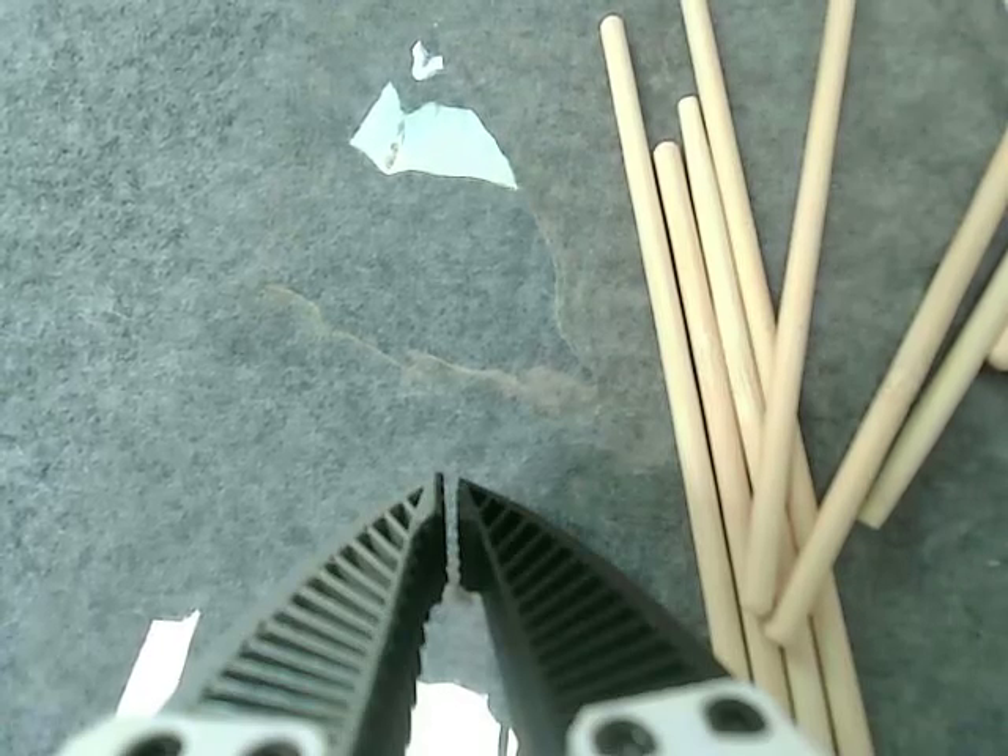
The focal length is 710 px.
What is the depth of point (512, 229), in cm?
16.7
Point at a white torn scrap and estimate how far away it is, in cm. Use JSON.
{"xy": [438, 140], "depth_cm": 17.6}
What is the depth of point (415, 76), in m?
0.182
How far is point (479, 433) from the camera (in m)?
0.157
